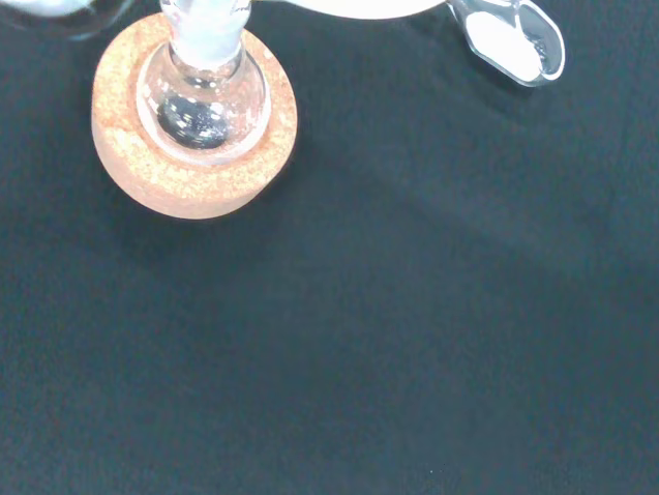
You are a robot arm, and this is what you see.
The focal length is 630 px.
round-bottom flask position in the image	(203,103)
